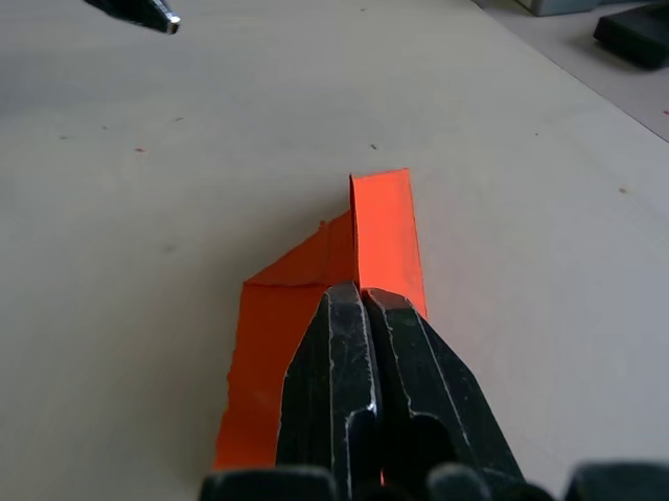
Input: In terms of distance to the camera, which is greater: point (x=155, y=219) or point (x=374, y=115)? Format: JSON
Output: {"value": "point (x=374, y=115)"}
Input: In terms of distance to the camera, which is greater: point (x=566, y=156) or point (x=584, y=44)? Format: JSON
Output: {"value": "point (x=584, y=44)"}
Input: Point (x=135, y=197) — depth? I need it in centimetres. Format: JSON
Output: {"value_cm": 17.6}
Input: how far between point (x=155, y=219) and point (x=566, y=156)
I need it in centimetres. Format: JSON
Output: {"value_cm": 20.0}
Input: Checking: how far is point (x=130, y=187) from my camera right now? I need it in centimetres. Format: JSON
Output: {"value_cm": 18.0}
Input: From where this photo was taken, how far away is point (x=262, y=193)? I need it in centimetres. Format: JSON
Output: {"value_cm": 18.0}
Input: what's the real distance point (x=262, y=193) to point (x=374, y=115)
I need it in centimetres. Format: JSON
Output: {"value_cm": 8.0}
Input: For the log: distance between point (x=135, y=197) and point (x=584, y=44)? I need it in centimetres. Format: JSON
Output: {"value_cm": 31.3}
